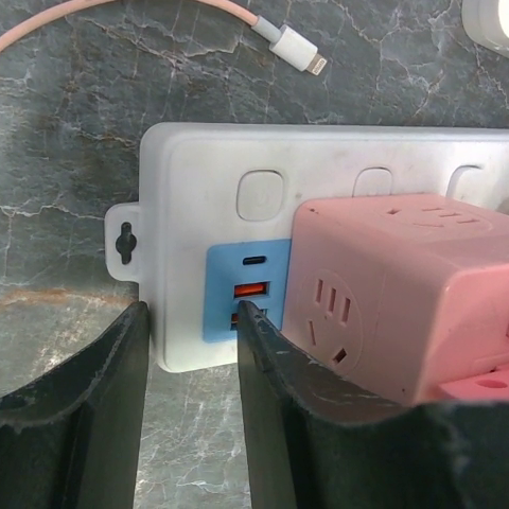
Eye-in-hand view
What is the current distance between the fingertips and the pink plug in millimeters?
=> My estimate: 77 mm.
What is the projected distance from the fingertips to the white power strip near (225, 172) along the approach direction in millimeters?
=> The white power strip near (225, 172) is 20 mm ahead.
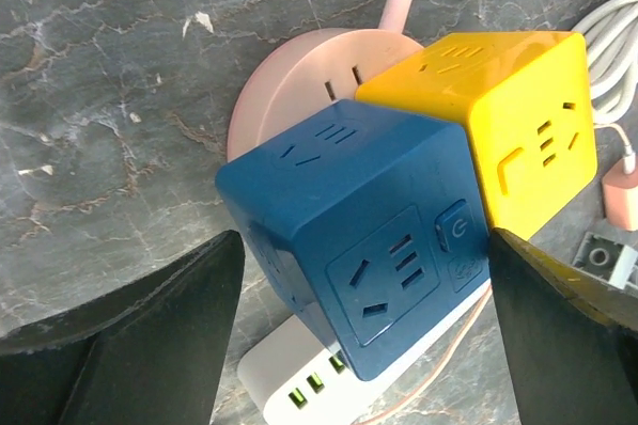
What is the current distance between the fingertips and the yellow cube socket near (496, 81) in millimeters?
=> My estimate: 64 mm.
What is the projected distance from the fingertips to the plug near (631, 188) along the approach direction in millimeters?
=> The plug near (631, 188) is 129 mm ahead.
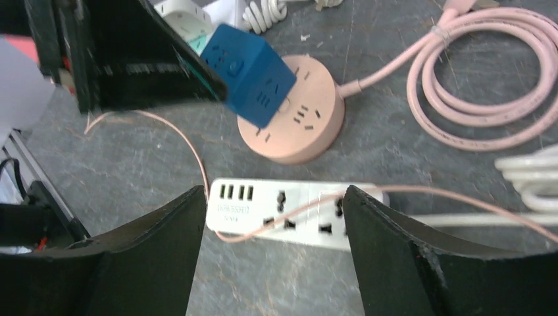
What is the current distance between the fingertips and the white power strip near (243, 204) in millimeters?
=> My estimate: 111 mm.
